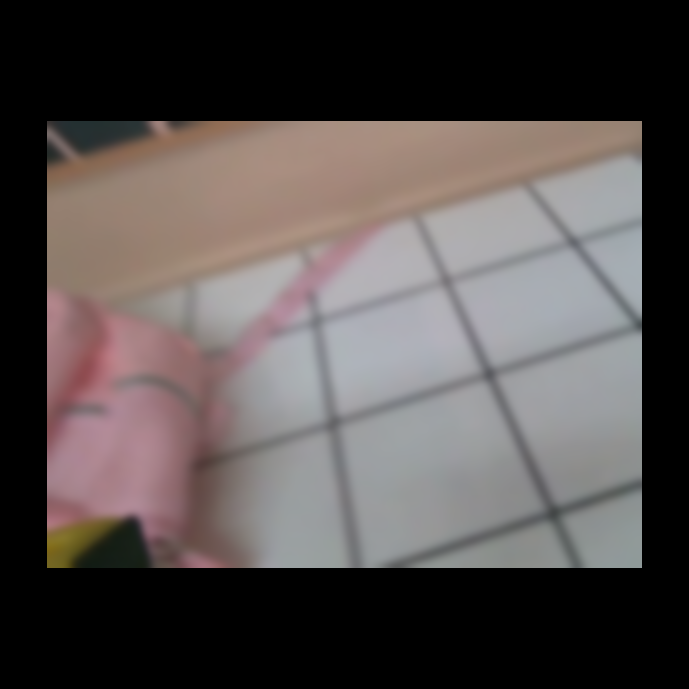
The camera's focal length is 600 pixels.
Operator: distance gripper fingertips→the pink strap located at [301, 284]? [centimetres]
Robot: 39.2
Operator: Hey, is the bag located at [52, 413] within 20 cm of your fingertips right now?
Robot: no
